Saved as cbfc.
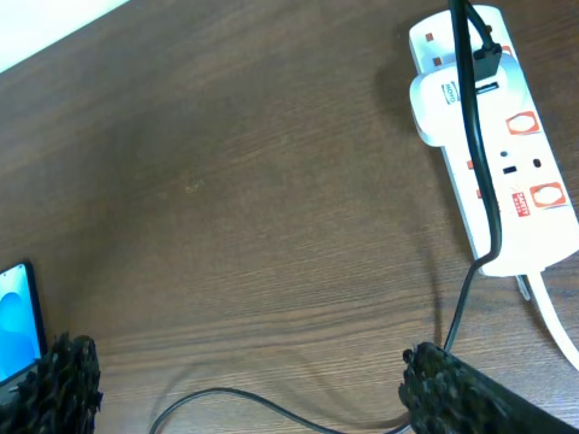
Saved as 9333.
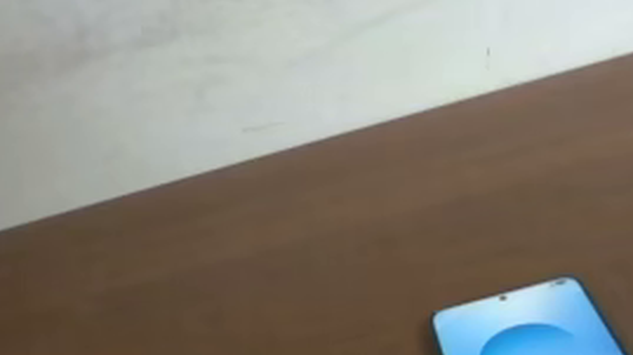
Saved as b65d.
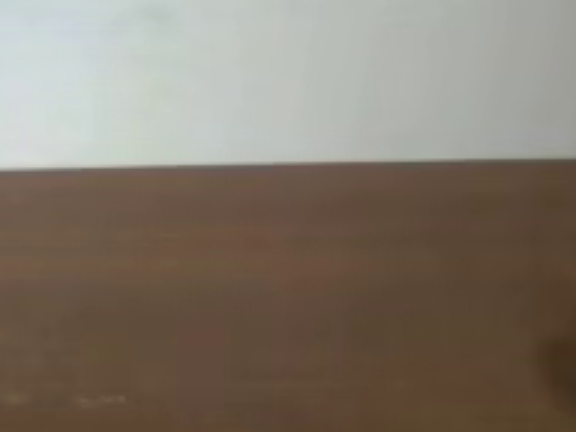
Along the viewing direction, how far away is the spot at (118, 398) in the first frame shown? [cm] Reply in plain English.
The depth of the spot at (118, 398) in the first frame shown is 38.0 centimeters.
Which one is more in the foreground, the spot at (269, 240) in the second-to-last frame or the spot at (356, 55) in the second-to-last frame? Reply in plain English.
Measured from the camera, the closer of the spot at (269, 240) in the second-to-last frame and the spot at (356, 55) in the second-to-last frame is the spot at (269, 240) in the second-to-last frame.
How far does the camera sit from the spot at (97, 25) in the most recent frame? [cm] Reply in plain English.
Measured from the camera, the spot at (97, 25) in the most recent frame is 59.3 centimeters away.
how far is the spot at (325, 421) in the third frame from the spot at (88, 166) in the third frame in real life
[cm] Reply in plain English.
The real-world distance between the spot at (88, 166) in the third frame and the spot at (325, 421) in the third frame is approximately 30.4 centimeters.
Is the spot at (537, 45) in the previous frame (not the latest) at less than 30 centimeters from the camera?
No.
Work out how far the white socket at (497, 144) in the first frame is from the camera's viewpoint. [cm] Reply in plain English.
The depth of the white socket at (497, 144) in the first frame is 29.1 centimeters.
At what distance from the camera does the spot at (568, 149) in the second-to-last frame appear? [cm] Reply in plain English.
The distance between the lens and the spot at (568, 149) in the second-to-last frame is 50.8 centimeters.
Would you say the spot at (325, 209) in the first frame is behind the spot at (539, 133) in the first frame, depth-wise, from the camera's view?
Yes.
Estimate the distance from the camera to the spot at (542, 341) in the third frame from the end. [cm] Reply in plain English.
Seen from the camera, the spot at (542, 341) in the third frame from the end lies at a depth of 29.0 centimeters.
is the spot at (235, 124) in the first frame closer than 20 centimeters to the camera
No.
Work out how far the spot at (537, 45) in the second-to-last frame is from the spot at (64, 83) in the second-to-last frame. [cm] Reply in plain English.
Measured point to point, the spot at (537, 45) in the second-to-last frame and the spot at (64, 83) in the second-to-last frame are 37.0 centimeters apart.
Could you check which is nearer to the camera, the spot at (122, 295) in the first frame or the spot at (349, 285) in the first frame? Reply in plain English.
Between the spot at (122, 295) in the first frame and the spot at (349, 285) in the first frame, the one more in the foreground is the spot at (349, 285) in the first frame.
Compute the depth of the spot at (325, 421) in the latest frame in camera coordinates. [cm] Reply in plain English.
The estimated depth of the spot at (325, 421) in the latest frame from the camera is 39.5 centimeters.
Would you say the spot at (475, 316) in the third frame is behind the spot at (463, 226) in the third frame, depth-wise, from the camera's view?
No.
